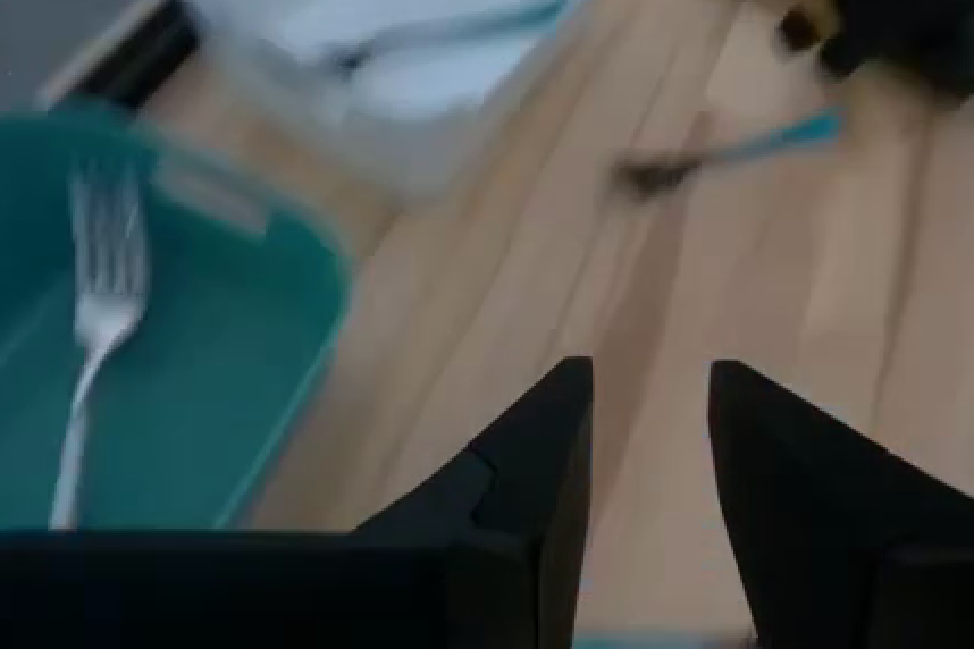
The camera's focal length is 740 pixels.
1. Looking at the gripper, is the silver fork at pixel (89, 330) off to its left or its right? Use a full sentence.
Measured against the claw, the silver fork at pixel (89, 330) lies left.
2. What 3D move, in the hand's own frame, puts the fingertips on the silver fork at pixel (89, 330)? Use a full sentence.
The fingertips will meet the silver fork at pixel (89, 330) after a gripper-frame move of 207 millimetres to the left, 61 millimetres down and 159 millimetres forward.
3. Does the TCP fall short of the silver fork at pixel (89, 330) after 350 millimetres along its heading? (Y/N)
N
